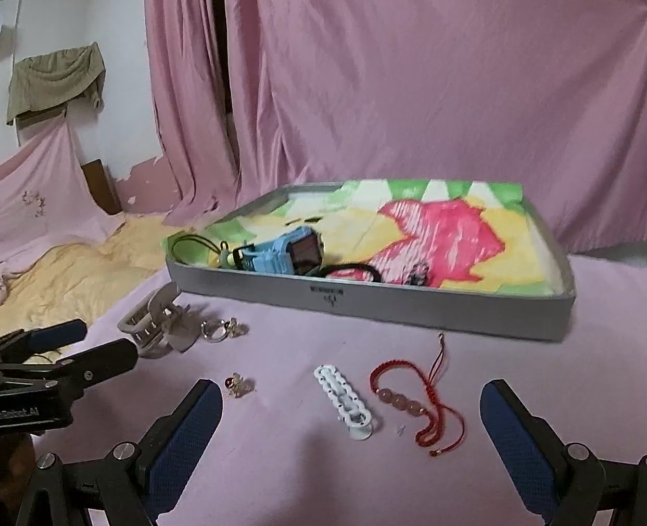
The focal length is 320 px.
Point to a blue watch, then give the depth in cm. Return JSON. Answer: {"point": [283, 254], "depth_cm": 24.8}
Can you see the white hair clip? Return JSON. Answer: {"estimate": true}
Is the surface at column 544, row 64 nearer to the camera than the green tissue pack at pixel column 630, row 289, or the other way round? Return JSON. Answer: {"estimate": null}
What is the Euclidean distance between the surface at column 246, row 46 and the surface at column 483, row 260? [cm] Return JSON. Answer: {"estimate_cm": 117.3}
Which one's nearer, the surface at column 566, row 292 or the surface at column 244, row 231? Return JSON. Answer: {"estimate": "surface at column 566, row 292"}
